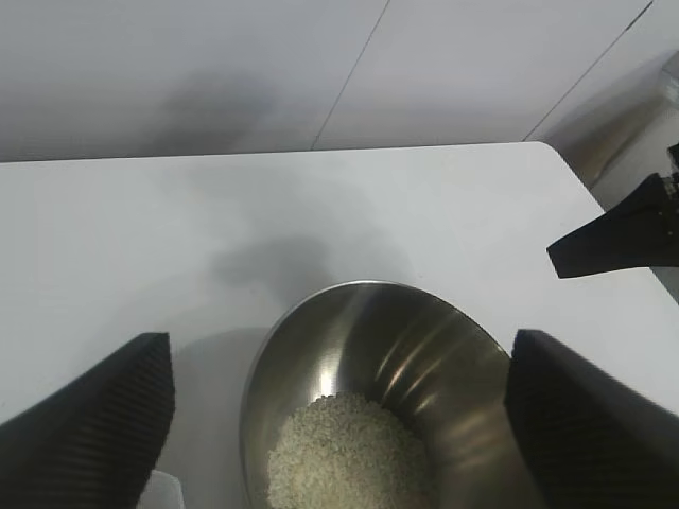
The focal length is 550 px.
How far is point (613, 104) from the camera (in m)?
0.996
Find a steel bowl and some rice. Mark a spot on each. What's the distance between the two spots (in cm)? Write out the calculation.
Steel bowl: at (387, 341), depth ≈ 42.3 cm
Rice: at (345, 455), depth ≈ 40.4 cm
Offset in the image plane ≈ 8.6 cm
Depth offset = 42.3 - 40.4 = 1.9 cm
Total distance = √(offset in the image plane² + depth offset²) = √(8.6² + 1.9²) = 8.8 cm
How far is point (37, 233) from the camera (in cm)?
42.1
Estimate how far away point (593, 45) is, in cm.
81.0
